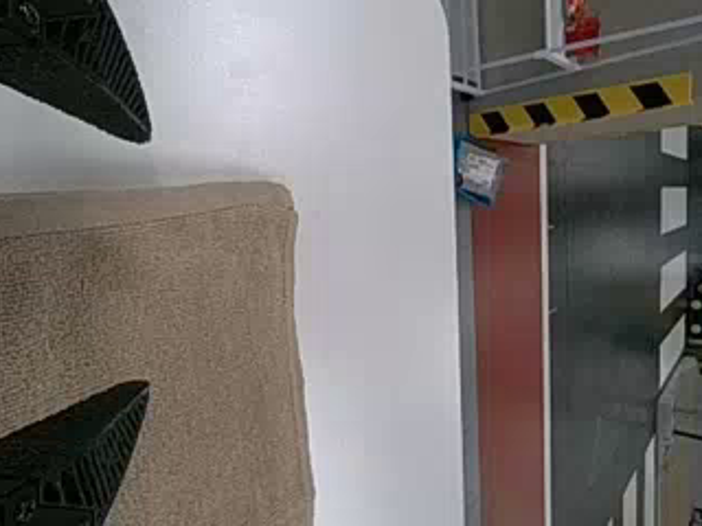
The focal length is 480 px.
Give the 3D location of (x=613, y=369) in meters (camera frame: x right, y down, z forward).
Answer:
(2.270, 0.924, 4.160)

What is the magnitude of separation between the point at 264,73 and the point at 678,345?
8.15m

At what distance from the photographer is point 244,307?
262mm

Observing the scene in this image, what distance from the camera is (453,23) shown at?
1.83 meters

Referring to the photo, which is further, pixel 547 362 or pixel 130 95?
pixel 547 362

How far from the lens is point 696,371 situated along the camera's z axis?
710.7 centimetres

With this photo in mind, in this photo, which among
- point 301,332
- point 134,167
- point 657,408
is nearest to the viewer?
point 134,167

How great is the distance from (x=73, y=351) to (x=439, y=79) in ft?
1.16

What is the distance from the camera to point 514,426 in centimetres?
262.2

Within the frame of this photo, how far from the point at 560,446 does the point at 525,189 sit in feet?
5.83

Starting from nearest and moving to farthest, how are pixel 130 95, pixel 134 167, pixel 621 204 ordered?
pixel 130 95 < pixel 134 167 < pixel 621 204

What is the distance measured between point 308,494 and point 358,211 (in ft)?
0.64

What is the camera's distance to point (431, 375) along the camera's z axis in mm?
424

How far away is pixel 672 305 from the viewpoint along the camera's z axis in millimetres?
6321

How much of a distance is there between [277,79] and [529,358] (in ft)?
9.08

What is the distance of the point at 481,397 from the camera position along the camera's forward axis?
7.596ft

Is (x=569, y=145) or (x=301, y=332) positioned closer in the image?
(x=301, y=332)

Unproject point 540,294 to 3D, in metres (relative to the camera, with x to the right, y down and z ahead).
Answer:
(1.127, 0.190, 2.856)

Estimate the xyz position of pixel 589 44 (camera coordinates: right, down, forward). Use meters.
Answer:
(0.733, -0.674, 1.470)

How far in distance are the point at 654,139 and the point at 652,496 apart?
4057 millimetres

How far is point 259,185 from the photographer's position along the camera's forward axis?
10.75 inches

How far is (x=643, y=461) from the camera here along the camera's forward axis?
204.31 inches

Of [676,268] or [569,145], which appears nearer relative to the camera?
[569,145]
